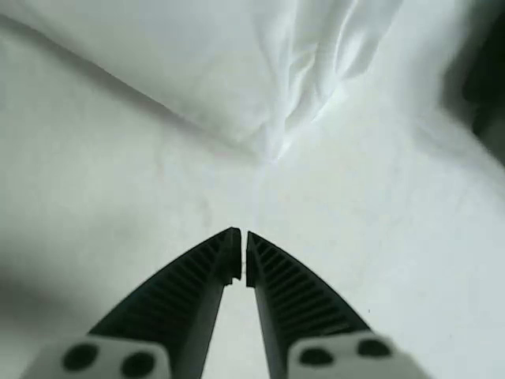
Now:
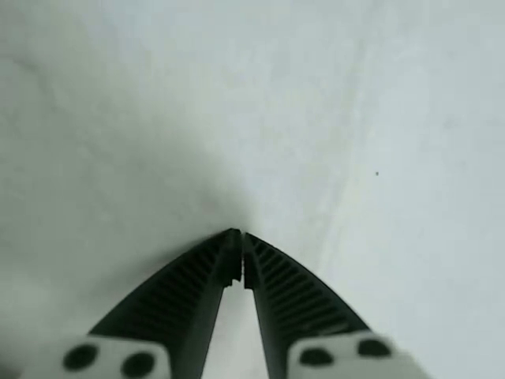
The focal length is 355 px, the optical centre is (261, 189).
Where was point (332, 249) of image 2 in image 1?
hidden
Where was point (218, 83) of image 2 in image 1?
[296, 238]
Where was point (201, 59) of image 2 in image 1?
[291, 224]
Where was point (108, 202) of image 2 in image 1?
hidden
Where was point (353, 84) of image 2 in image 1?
[372, 257]
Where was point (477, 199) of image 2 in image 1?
[429, 340]
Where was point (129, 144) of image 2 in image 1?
hidden
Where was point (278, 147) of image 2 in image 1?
hidden
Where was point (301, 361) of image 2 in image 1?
on the gripper
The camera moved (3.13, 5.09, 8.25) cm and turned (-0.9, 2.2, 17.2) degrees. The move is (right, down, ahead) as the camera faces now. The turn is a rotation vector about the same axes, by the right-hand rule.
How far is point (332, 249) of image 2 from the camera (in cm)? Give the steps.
In image 1: hidden, so can't triangulate
Estimated depth ≈ 13.0 cm
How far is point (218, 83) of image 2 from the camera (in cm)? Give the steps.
In image 1: (296, 238)
Lens distortion: small
With the camera's turn undone = (296, 238) rotated by (0.9, -2.2, -17.2) degrees = (294, 222)
Parallax in y = 222 − 83 = 139 px
Pixels from centre = 222 − 189 = 33 px
Depth = (focal length × move down − pixels from centre × move ahead) ÷ parallax = (355 × 5.09 − 33 × 8.25) ÷ 139 = (1806.95 − 272.25) ÷ 139 = 1534.7 ÷ 139 = 11.0 cm
